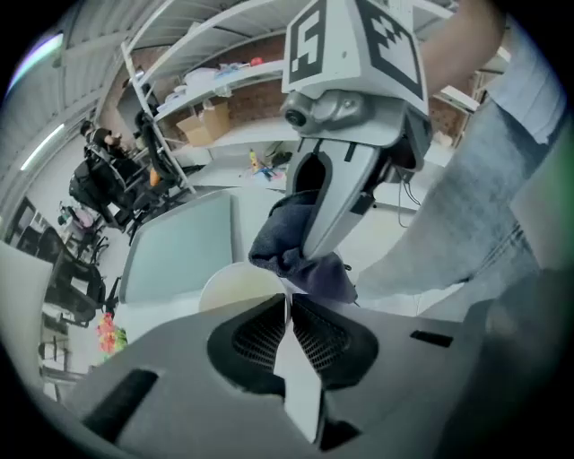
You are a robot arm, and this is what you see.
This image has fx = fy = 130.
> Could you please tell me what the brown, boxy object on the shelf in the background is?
A cardboard box
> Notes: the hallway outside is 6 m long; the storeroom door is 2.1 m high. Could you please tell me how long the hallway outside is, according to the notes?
6 m
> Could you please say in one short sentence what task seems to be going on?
Someone seems to be using hand-held grippers to handle a piece of fabric at a table.
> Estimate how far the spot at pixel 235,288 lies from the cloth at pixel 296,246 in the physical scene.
7.9 centimetres
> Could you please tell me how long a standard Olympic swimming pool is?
50 metres
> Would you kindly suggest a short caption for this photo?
Fisheye gripper view of a workshop
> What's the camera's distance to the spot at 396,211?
106.9 centimetres
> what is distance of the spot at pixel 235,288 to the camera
12.9 centimetres
